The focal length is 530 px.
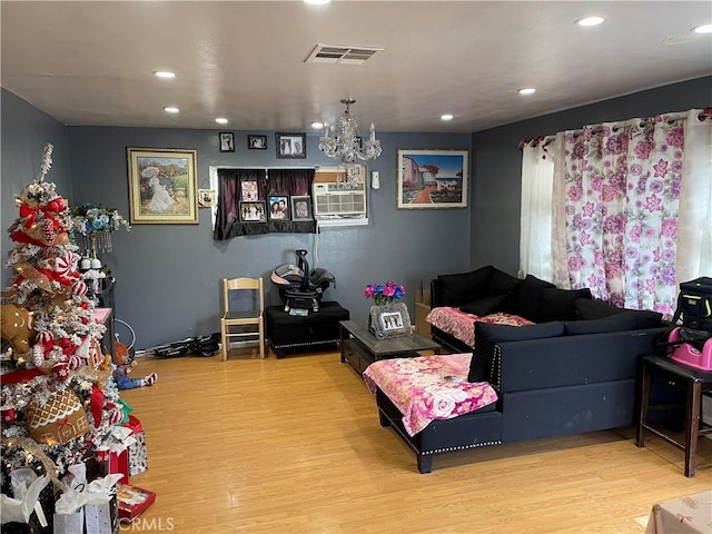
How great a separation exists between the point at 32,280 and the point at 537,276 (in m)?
4.55

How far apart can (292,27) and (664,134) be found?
9.65 feet

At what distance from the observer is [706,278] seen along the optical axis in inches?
134

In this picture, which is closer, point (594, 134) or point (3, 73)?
point (3, 73)

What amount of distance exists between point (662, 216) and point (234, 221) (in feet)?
13.9

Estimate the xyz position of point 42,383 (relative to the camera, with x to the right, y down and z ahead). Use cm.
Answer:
(-136, 50, 228)

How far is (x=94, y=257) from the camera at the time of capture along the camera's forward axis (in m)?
5.33

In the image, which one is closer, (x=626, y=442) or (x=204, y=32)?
(x=204, y=32)

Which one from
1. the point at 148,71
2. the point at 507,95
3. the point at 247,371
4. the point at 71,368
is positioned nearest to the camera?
the point at 71,368

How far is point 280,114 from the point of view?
4.86 m

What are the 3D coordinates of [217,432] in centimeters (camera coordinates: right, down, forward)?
(-102, 122, 388)

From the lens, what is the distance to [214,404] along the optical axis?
4.43 meters

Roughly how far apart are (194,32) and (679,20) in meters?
2.27

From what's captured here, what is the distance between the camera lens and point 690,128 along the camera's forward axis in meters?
3.62

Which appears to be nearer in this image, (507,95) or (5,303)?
(5,303)

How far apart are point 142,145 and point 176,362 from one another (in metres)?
2.37

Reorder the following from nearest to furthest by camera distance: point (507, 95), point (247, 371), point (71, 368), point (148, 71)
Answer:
point (71, 368), point (148, 71), point (507, 95), point (247, 371)

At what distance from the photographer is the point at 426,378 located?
350cm

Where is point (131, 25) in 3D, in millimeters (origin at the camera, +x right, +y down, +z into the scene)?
(-1005, -1085, 2354)

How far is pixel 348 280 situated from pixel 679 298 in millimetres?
3772

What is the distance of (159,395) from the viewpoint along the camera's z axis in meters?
4.67

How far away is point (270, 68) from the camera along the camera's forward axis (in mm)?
3166

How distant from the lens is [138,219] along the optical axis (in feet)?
18.9
